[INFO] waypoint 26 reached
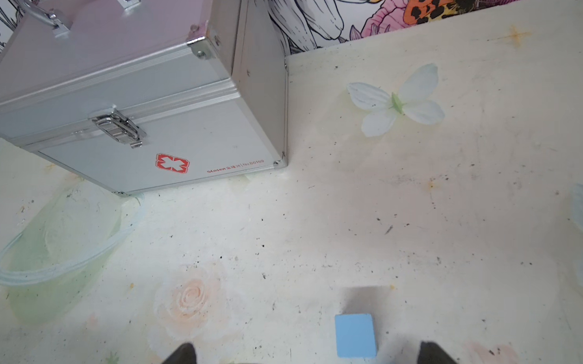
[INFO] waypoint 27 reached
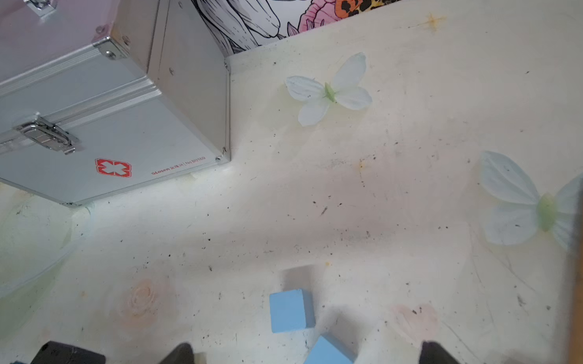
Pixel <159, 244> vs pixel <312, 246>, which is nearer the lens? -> Pixel <312, 246>
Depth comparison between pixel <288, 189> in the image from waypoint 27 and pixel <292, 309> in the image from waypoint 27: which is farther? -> Pixel <288, 189> in the image from waypoint 27
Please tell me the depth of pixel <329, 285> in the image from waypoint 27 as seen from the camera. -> About 23.5 centimeters
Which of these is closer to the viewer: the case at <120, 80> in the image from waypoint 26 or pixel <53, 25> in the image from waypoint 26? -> The case at <120, 80> in the image from waypoint 26
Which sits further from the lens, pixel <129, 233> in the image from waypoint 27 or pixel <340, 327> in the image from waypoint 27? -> Pixel <129, 233> in the image from waypoint 27
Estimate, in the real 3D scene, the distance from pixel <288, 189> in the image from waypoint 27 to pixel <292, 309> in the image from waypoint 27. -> About 12.3 centimeters
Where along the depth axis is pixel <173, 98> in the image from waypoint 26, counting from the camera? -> About 23.2 centimeters
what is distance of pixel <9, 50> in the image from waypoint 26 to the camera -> About 29.4 centimeters
